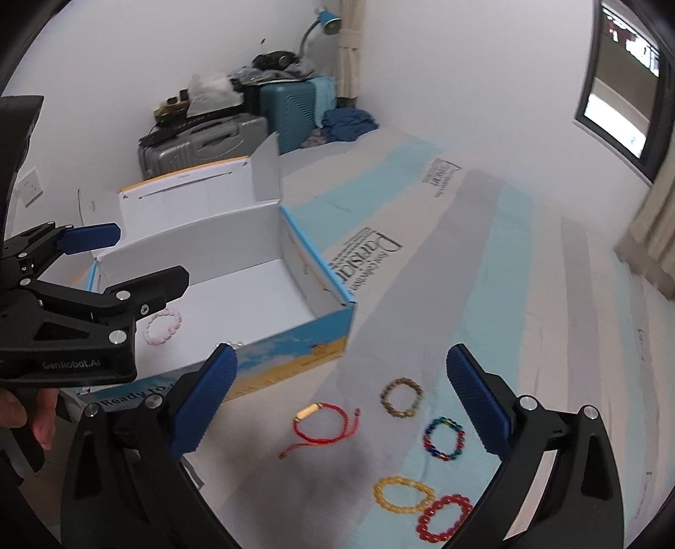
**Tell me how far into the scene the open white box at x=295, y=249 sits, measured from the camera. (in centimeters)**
39.2 centimeters.

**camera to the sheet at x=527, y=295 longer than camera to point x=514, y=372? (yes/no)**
Yes.

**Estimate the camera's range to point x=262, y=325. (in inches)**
14.7 inches.

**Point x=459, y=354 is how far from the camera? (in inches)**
3.8 inches.

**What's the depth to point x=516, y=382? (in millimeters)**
351 millimeters.

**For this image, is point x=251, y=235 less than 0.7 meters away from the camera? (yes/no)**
Yes.

